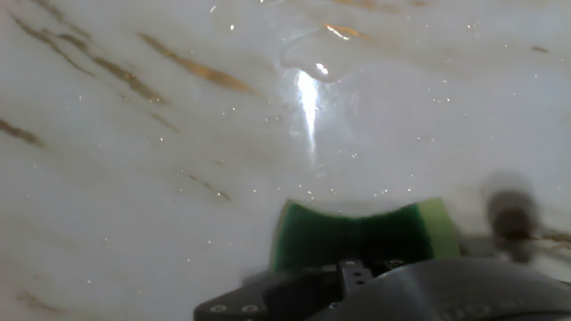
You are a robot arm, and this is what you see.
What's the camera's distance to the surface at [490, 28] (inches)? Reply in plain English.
The surface at [490, 28] sits about 8.8 inches away.

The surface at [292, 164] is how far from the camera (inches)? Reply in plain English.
Its depth is about 9.0 inches.

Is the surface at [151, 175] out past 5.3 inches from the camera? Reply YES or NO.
YES

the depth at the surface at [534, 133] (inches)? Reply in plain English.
8.7 inches.

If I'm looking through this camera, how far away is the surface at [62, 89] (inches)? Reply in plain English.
Its depth is about 9.2 inches.

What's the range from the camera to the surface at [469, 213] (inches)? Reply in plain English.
I'd estimate 8.8 inches.

